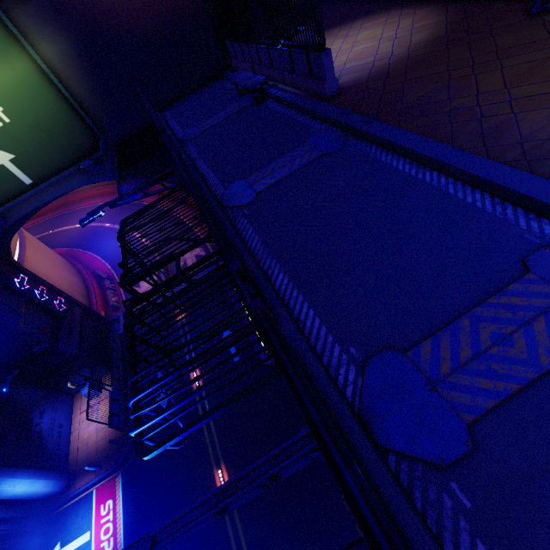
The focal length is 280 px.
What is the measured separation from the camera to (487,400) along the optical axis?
248 centimetres

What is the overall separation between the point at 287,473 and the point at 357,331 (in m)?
1.72

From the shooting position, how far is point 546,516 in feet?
6.53

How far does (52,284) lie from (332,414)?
25084 mm

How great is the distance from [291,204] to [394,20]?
30.0ft

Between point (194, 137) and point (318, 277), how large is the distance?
24.9 feet

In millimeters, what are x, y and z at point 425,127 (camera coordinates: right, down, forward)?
(2794, -2730, 5094)

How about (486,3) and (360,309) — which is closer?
(360,309)

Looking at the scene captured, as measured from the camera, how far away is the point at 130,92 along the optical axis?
39.2ft

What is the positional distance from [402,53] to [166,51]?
382 inches

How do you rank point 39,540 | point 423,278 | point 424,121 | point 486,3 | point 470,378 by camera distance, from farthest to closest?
point 39,540 → point 486,3 → point 424,121 → point 423,278 → point 470,378

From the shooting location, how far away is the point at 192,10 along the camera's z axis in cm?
1120

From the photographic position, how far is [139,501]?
15.2 metres

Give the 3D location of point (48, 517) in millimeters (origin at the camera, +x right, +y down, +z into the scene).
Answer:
(-13419, 14387, 16297)

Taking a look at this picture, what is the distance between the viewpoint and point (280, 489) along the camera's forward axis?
13406mm

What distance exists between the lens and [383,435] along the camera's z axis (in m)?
2.57

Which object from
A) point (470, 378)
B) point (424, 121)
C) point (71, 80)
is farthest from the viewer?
point (71, 80)

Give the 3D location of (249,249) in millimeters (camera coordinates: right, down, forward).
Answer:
(-446, -446, 4840)

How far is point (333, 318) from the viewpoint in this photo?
3498mm

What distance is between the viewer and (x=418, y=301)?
3.27m

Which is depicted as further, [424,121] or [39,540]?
[39,540]

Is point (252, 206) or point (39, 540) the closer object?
point (252, 206)

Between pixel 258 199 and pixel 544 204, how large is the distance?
14.3 feet
